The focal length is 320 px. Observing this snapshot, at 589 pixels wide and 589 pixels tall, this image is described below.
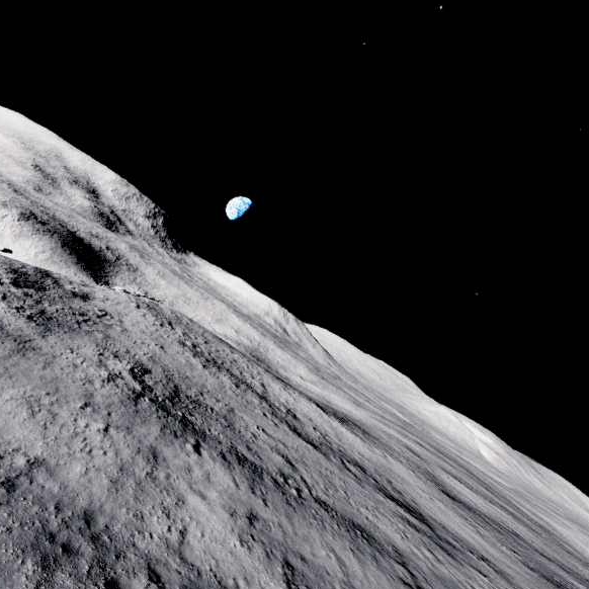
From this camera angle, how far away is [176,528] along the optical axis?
9.24 meters

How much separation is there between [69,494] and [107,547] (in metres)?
1.89

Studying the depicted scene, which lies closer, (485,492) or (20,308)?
(20,308)

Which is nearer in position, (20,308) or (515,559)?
(20,308)

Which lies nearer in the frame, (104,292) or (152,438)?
(152,438)

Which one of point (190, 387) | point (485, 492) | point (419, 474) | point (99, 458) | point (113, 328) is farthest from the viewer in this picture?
point (485, 492)

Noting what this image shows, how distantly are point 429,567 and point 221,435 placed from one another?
12.8 metres

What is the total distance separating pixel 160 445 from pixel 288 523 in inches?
240

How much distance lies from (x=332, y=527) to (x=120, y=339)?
19.8 m

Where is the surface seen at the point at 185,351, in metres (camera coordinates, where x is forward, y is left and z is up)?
(32.92, 11.09, -5.98)

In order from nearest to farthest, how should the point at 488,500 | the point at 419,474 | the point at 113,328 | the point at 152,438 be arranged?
1. the point at 152,438
2. the point at 113,328
3. the point at 419,474
4. the point at 488,500

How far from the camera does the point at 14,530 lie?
21.6 feet

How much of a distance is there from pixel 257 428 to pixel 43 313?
16.2 m

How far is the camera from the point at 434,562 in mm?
17380

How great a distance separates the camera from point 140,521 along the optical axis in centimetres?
882

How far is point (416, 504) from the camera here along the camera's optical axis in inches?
1104

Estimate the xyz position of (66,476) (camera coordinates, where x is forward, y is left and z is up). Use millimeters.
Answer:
(8909, 6364, -5106)

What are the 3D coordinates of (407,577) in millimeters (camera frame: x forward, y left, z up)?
(13817, -4965, -12505)

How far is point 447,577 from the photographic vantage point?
53.6ft

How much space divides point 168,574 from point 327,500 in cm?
1164

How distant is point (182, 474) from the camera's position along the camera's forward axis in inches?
476

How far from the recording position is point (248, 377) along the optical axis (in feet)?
126

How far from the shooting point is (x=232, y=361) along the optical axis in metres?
41.7
